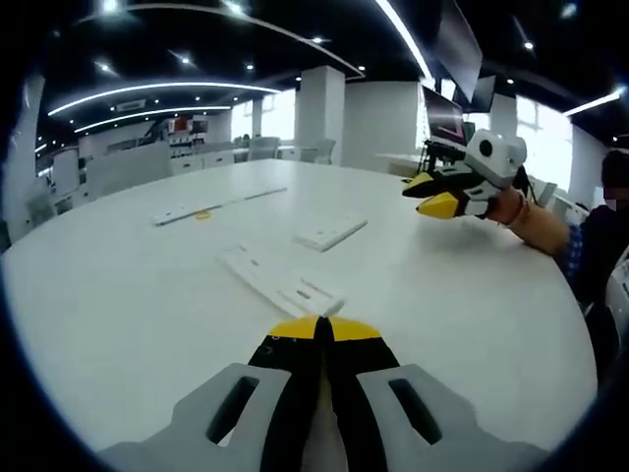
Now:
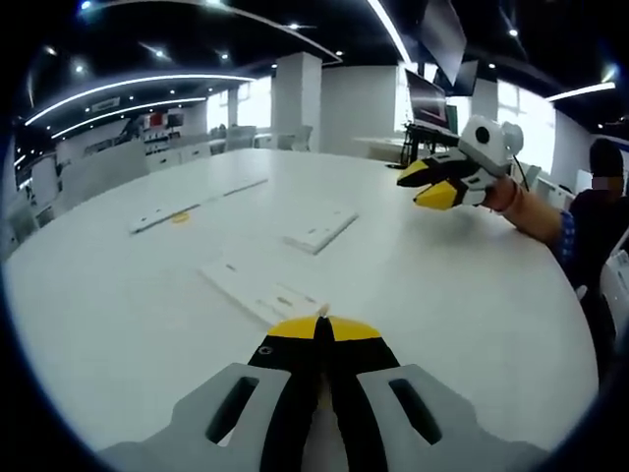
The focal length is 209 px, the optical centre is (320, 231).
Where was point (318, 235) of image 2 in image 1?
[326, 236]
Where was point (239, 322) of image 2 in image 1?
[248, 304]
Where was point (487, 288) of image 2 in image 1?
[489, 294]
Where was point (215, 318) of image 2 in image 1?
[227, 300]
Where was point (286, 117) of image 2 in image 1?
[309, 130]
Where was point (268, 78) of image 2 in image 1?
[292, 90]
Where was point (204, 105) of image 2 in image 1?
[229, 114]
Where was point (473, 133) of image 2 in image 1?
[477, 146]
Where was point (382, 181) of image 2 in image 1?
[397, 194]
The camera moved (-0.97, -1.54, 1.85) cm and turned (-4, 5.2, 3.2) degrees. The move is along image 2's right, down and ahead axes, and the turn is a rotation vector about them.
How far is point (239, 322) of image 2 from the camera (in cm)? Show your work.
Same point in image 1: (248, 304)
Lens distortion: too large to triangulate
Depth ~ 14.2 cm
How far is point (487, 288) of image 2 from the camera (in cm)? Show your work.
Same point in image 1: (489, 294)
Lens distortion: too large to triangulate
Depth ~ 16.3 cm
